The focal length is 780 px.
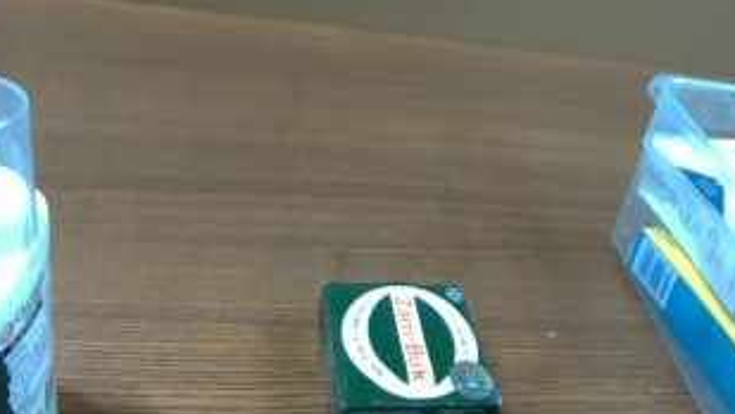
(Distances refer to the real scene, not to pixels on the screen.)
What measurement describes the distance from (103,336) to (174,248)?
0.201ft

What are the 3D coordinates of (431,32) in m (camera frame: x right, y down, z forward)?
(0.054, -0.146, 0.634)

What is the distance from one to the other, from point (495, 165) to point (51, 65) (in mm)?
288

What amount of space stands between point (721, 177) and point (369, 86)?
0.836ft

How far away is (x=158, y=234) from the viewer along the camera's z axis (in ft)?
1.233

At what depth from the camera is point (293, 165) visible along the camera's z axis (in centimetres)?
44.7

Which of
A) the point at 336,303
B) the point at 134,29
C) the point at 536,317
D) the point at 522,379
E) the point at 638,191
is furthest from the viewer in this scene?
the point at 134,29

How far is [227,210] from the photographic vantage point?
401mm

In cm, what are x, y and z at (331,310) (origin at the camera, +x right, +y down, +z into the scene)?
(-1.4, 4.1, 32.0)

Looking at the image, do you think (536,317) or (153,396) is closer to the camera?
(153,396)

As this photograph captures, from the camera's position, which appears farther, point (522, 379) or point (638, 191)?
point (638, 191)

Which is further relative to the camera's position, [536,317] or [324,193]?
[324,193]

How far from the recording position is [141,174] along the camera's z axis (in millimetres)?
412

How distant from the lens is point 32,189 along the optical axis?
0.219 m

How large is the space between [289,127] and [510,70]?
219 millimetres

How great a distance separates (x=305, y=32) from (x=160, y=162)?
0.219 meters

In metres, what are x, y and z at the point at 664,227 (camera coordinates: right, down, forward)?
(0.152, 0.010, 0.392)

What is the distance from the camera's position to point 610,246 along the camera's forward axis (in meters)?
0.436

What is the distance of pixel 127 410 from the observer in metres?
0.296

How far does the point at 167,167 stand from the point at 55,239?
3.09 inches

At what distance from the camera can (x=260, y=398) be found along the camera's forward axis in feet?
1.021

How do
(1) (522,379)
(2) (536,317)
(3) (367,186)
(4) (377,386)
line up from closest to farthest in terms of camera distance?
(4) (377,386), (1) (522,379), (2) (536,317), (3) (367,186)

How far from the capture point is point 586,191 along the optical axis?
0.480 m
